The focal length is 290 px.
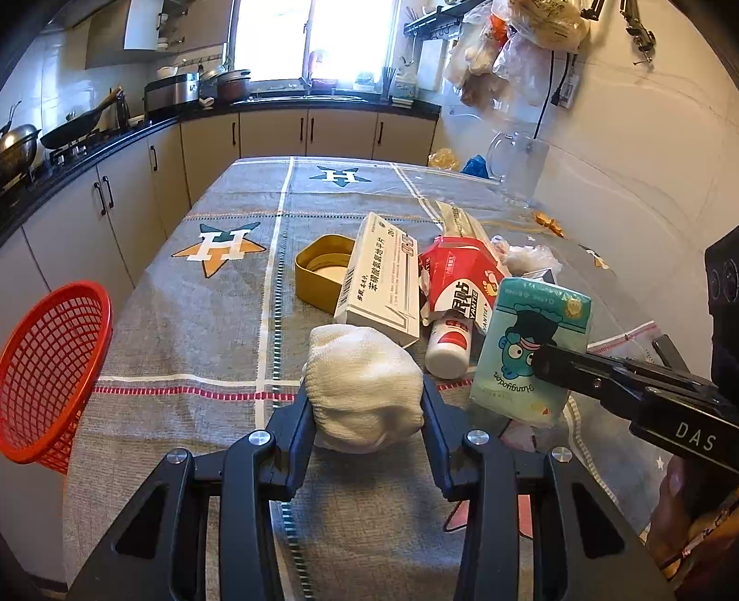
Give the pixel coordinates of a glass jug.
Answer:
(520,171)

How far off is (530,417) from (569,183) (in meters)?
0.761

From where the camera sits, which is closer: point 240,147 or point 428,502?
point 428,502

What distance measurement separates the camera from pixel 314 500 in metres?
0.118

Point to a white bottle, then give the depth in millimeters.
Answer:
(450, 343), 176 millimeters

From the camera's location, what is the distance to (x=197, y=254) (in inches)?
9.90

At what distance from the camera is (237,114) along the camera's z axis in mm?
1155

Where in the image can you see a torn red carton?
[460,278]

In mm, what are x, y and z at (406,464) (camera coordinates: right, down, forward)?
(21, 91, 140)

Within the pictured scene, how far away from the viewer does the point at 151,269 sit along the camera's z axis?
221mm

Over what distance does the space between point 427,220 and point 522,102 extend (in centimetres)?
78.2

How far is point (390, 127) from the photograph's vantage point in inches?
53.48

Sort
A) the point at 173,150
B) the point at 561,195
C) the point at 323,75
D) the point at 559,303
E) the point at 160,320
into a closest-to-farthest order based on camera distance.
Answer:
the point at 559,303
the point at 160,320
the point at 561,195
the point at 173,150
the point at 323,75

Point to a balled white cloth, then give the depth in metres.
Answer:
(364, 385), 0.095 metres

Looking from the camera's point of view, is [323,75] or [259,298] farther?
[323,75]

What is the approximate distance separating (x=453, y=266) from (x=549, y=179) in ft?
2.419

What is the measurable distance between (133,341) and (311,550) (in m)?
0.189

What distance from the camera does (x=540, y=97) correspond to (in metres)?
0.576

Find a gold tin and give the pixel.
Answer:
(320, 269)

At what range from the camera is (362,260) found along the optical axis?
0.645 ft

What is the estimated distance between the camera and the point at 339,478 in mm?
130

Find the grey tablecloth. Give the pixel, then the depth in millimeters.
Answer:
[203, 315], 195 millimeters

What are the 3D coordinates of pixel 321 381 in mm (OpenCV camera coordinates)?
(-17, 28, 97)
